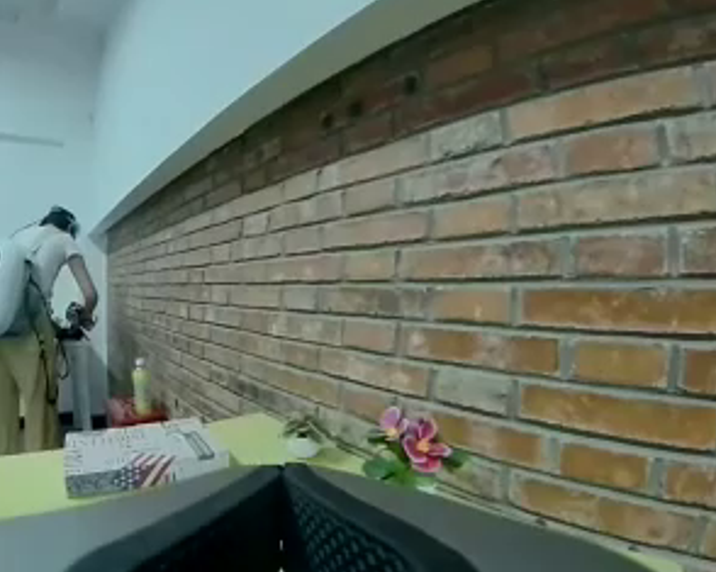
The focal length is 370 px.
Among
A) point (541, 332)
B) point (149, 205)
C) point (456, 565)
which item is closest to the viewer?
point (456, 565)

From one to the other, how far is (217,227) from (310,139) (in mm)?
441

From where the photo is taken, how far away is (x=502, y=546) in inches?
2.86

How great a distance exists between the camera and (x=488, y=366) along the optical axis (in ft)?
1.600

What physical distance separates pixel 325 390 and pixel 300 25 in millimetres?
658

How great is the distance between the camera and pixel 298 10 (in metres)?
0.541

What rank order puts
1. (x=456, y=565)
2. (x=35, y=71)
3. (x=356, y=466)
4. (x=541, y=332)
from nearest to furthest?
(x=456, y=565)
(x=541, y=332)
(x=356, y=466)
(x=35, y=71)

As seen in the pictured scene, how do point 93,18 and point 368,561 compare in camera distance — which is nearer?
point 368,561

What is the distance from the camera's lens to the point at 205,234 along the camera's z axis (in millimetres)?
1071

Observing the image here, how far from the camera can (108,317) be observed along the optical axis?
7.202ft

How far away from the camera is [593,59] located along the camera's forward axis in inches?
15.22

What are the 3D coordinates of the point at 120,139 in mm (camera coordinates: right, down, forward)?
(-1090, -705, 1436)

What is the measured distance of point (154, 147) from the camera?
105.0 centimetres

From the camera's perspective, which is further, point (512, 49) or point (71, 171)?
point (71, 171)

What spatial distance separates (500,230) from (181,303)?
1099mm

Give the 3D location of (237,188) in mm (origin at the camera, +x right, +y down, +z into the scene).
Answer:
(-320, -268, 941)

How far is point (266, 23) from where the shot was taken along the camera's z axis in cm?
60.5

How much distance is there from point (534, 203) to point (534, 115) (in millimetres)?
114

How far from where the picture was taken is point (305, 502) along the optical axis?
0.092 meters

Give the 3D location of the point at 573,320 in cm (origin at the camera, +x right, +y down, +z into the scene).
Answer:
(25.6, 3.9, 41.8)

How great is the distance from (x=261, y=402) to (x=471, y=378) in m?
0.543

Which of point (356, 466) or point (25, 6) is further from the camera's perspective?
point (25, 6)

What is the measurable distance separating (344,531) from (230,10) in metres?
0.989
